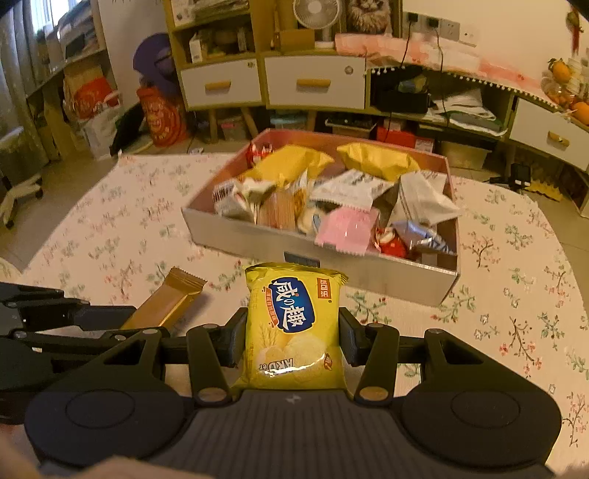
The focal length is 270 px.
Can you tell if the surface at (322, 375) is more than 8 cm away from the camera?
Yes.
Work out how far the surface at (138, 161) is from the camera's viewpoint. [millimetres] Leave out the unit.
461
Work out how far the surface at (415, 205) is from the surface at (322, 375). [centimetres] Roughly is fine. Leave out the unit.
19
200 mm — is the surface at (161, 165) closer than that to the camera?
No.
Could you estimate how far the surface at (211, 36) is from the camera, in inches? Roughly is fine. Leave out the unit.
35
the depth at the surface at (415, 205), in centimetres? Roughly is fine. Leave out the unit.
24
